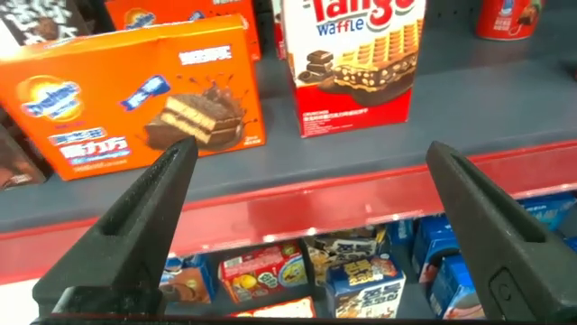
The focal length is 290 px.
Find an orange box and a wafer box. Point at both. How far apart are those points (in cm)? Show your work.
Orange box: at (135, 90), depth ≈ 20.7 cm
Wafer box: at (355, 62), depth ≈ 21.9 cm
Gap across the image ≈ 16.1 cm
Depth gap = 21.9 − 20.7 = 1.2 cm
Straight-line distance = √(gap across the image² + depth gap²) = √(16.1² + 1.2²) = 16.1 cm
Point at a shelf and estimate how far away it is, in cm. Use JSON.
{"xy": [297, 203], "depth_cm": 21.4}
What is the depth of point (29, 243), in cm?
20.7
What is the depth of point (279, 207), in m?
0.21
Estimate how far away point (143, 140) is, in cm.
23.1
